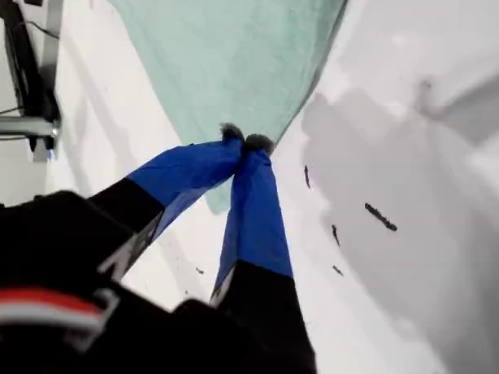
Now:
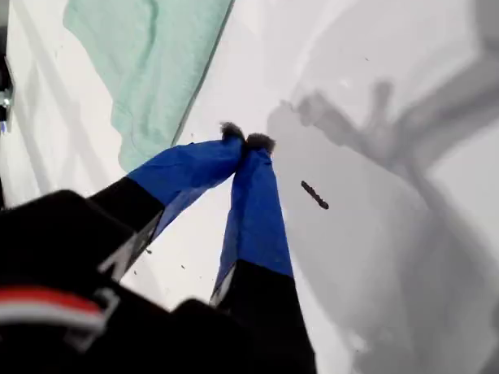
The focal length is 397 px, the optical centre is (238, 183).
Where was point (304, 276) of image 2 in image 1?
[373, 297]
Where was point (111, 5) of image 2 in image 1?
[164, 40]
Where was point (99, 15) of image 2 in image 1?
[152, 50]
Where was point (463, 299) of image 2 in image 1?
out of view
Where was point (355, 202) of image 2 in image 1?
[427, 223]
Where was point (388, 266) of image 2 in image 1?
[465, 286]
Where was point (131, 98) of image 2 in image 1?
[184, 127]
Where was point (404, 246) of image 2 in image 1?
[483, 266]
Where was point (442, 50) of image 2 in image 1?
out of view
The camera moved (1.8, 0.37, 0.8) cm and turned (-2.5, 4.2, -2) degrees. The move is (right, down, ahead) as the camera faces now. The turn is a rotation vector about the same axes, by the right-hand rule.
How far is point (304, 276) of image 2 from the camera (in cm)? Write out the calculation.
In image 1: (373, 297)
Lens distortion: small
Without the rotation = (373, 297) rotated by (2.5, -4.2, 2) degrees = (336, 280)
Parallax in x = 336 − 304 = 32 px
Pixels from centre = 336 − 238 = 98 px
Depth = (focal length × move right − pixels from centre × move ahead) ÷ parallax = (397 × 1.8 − 98 × 0.8) ÷ 32 = (714.6 − 78.4) ÷ 32 = 636.2 ÷ 32 = 19.9 cm
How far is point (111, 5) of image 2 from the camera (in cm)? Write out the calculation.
In image 1: (164, 40)
Lens distortion: small
Without the rotation = (164, 40) rotated by (2.5, -4.2, 2) degrees = (137, 14)
Parallax in x = 137 − 111 = 26 px
Pixels from centre = 137 − 238 = -101 px
Depth = (focal length × move right − pixels from centre × move ahead) ÷ parallax = (397 × 1.8 − (-101) × 0.8) ÷ 26 = (714.6 − (-80.8)) ÷ 26 = 795.4 ÷ 26 = 30.6 cm
